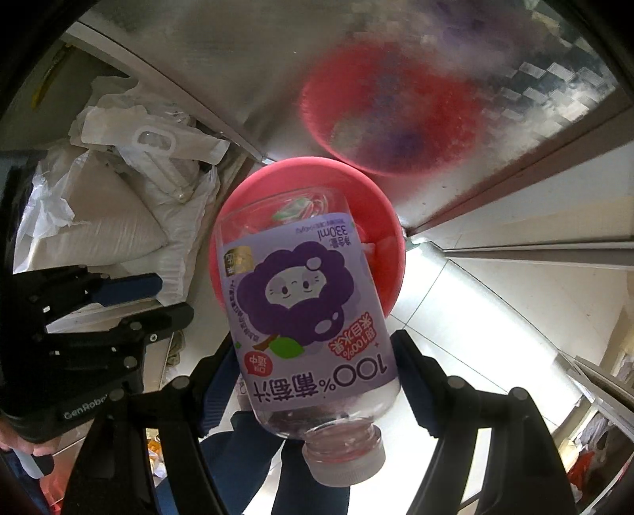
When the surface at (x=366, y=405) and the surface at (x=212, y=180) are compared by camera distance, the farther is the surface at (x=212, y=180).
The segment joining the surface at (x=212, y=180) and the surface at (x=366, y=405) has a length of 38.3 cm.
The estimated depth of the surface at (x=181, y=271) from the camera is 36.5 cm.
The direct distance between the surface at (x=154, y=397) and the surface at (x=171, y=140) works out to 32.2 cm.
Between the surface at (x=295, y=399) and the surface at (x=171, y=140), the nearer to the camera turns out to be the surface at (x=295, y=399).
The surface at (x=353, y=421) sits 7.6 cm from the camera.
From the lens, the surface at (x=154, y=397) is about 6.1 cm away.
